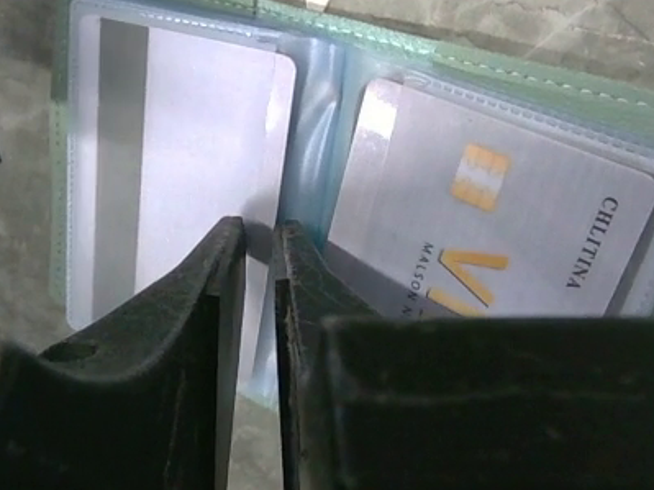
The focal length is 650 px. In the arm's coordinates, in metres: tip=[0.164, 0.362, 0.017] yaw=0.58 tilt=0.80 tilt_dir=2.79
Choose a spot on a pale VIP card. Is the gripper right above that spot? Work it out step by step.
Pale VIP card: at (471, 215)
Where the gripper would land: (288, 217)
Error right in the image ≈ 0.046 m
Error up in the image ≈ 0.014 m
Image right, in the arm's axes = (cos(yaw), sin(yaw)) = (cos(0.58), sin(0.58)) = (0.836, 0.548)
Image up, in the arm's axes = (-sin(yaw), cos(yaw)) = (-0.548, 0.836)
Move = error right × image right + error up × image up = 0.046 × (0.836, 0.548) + 0.014 × (-0.548, 0.836) = (0.031, 0.037) m
Target = tip + move = (0.164, 0.362) + (0.031, 0.037) = (0.195, 0.399) m
Length of the move = √(0.031² + 0.037²) = 0.048 m
Lined up (within 0.02 m)? 0.048 ≥ 0.02, so no
